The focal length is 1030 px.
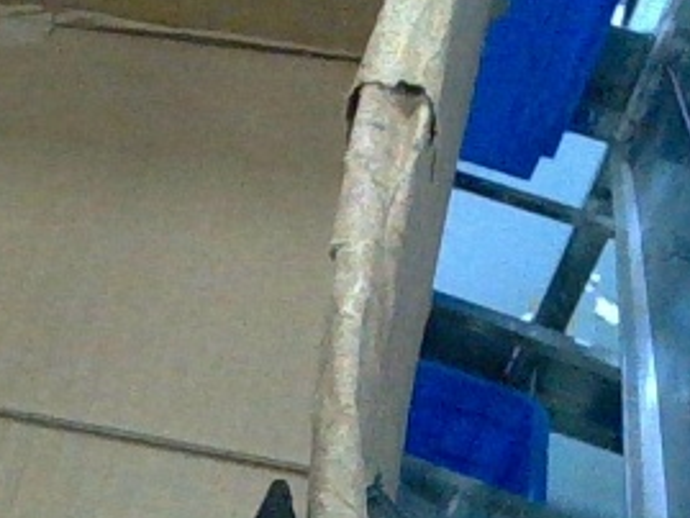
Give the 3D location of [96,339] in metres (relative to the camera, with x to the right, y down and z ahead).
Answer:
(-0.071, 0.023, 0.288)

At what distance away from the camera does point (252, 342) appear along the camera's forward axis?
29.0 cm

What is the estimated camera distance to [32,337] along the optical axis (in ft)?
0.942

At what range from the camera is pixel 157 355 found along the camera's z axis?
286 millimetres

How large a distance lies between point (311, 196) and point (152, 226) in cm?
5.0

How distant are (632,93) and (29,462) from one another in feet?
2.832

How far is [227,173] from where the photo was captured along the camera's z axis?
1.052 feet

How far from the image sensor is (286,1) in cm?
33.0

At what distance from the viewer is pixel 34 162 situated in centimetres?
32.1

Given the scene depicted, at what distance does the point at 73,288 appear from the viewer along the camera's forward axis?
0.297 metres

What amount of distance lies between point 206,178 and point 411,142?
22.8cm

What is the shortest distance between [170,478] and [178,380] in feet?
0.092

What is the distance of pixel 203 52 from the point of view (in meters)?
0.345

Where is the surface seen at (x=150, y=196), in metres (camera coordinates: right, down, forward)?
(-0.061, -0.020, 0.315)

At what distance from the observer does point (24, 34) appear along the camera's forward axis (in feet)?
1.141

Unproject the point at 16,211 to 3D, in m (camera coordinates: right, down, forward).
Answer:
(-0.102, -0.015, 0.311)
